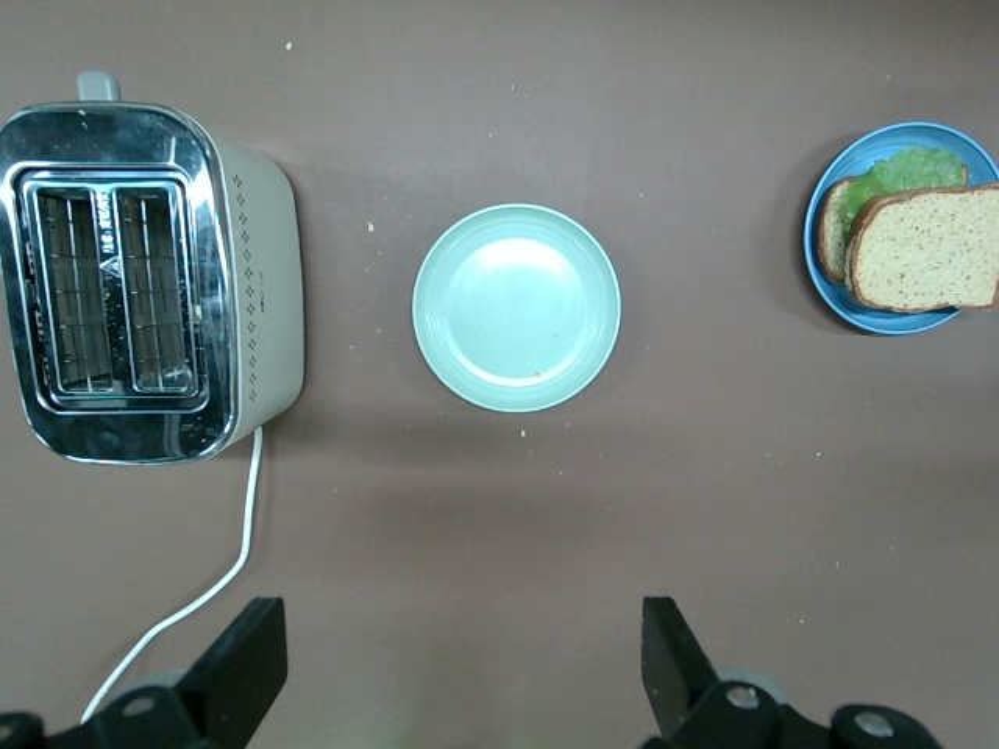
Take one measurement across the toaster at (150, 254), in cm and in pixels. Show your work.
Real size ≈ 24.4 cm
Edge pixels: (144, 103), (159, 463)
Size in pixels = √((159 − 144)² + (463 − 103)²) = 360 px
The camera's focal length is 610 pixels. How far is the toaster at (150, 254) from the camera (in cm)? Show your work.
Distance from the camera = focal length × real size ÷ size in pixels = 610 × 24.4 ÷ 360 = 41.3 cm
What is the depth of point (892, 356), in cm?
61.8
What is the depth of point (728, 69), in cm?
56.6
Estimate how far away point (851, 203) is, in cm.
56.5
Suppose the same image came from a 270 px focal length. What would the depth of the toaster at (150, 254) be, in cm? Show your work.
Distance from the camera = focal length × real size ÷ size in pixels = 270 × 24.4 ÷ 360 = 18.3 cm
